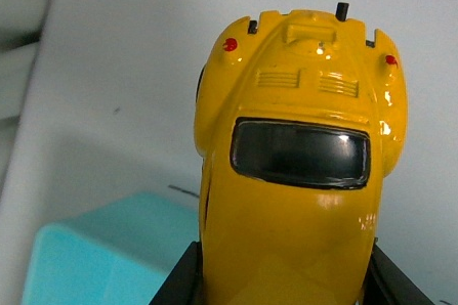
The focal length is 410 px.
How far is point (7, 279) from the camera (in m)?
0.349
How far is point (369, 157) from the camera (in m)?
0.078
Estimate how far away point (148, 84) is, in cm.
29.1
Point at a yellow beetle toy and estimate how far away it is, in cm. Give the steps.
Position in the image: (296, 184)
Edges: (202, 182), (381, 182)
Apparent size = 381 - 202 = 179 px
Physical size ~ 3.5 cm
Depth = focal length * physical size / apparent size = 410 * 3.5 / 179 = 8.0 cm
